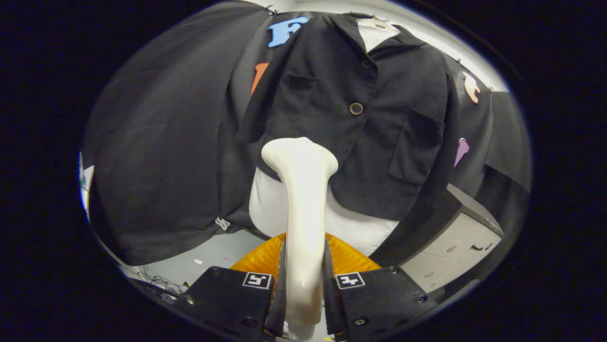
From where the picture was taken, the patch pocket at x=418, y=142 is about twenty-one centimetres away.
The black jacket at x=360, y=118 sits twenty-three centimetres from the camera.
In the depth comparison of the white mannequin torso at x=346, y=223 and the white garment steamer at x=303, y=199, the closer one is the white garment steamer.
From the lens, pixel x=304, y=224 is about twelve centimetres away.
Between the white garment steamer at x=303, y=199 and the patch pocket at x=418, y=142, the distance is twenty-three centimetres.
Pixel x=247, y=76 is farther from the camera than pixel x=366, y=85 by forty centimetres.
